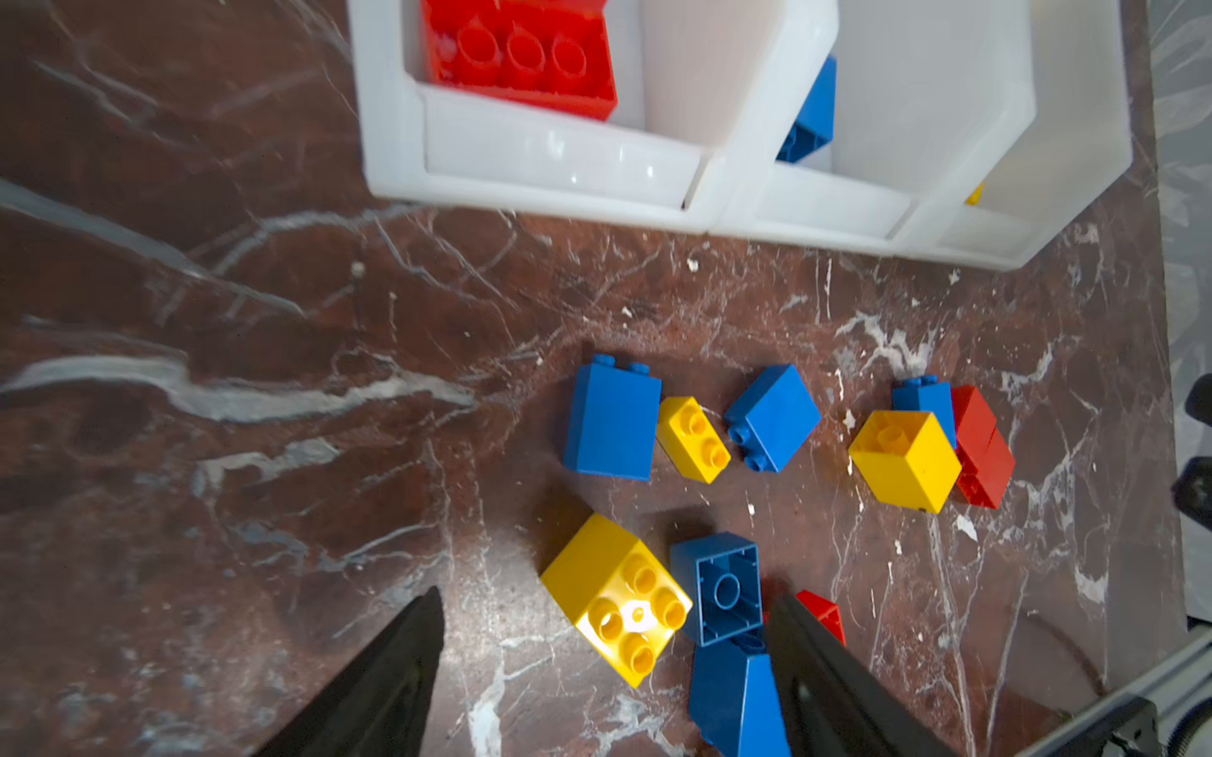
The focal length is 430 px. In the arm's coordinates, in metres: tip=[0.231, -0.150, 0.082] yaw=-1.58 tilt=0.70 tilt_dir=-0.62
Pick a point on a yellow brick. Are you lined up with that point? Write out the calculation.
Yellow brick: at (620, 597)
Where the gripper would land if lowered straight down: (520, 535)
Gap right in the image: about 0.023 m
Gap up in the image: about -0.012 m
Image right, in the arm's axes = (cos(yaw), sin(yaw)) = (cos(-1.58), sin(-1.58)) = (-0.009, -1.000)
Image up, in the arm's axes = (-sin(yaw), cos(yaw)) = (1.000, -0.009)
Move = gap right * image right + gap up * image up = 0.023 * (-0.009, -1.000) + (-0.012) * (1.000, -0.009) = (-0.012, -0.023) m
New position = tip + move = (0.231, -0.150) + (-0.012, -0.023) = (0.219, -0.173) m
Length of the move = sqrt((-0.012)^2 + (-0.023)^2) = 0.026 m
Lined up (within 0.02 m)? 0.026 >= 0.02, so no
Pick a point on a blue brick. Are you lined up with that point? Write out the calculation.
Blue brick: at (713, 566)
Where the gripper would land if lowered straight down: (520, 535)
Gap right in the image: about 0.079 m
Gap up in the image: about -0.017 m
Image right, in the arm's axes = (cos(yaw), sin(yaw)) = (cos(-1.58), sin(-1.58)) = (-0.009, -1.000)
Image up, in the arm's axes = (-sin(yaw), cos(yaw)) = (1.000, -0.009)
Move = gap right * image right + gap up * image up = 0.079 * (-0.009, -1.000) + (-0.017) * (1.000, -0.009) = (-0.018, -0.079) m
New position = tip + move = (0.231, -0.150) + (-0.018, -0.079) = (0.213, -0.229) m
Length of the move = sqrt((-0.018)^2 + (-0.079)^2) = 0.081 m
Lined up (within 0.02 m)? 0.081 >= 0.02, so no
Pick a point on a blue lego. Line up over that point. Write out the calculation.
Blue lego: at (772, 419)
Where the gripper would land if lowered straight down: (520, 535)
Gap right in the image: about 0.112 m
Gap up in the image: about 0.040 m
Image right, in the arm's axes = (cos(yaw), sin(yaw)) = (cos(-1.58), sin(-1.58)) = (-0.009, -1.000)
Image up, in the arm's axes = (-sin(yaw), cos(yaw)) = (1.000, -0.009)
Move = gap right * image right + gap up * image up = 0.112 * (-0.009, -1.000) + 0.040 * (1.000, -0.009) = (0.039, -0.112) m
New position = tip + move = (0.231, -0.150) + (0.039, -0.112) = (0.270, -0.262) m
Length of the move = sqrt(0.039^2 + (-0.112)^2) = 0.119 m
Already lined up (within 0.02 m)? 0.119 >= 0.02, so no
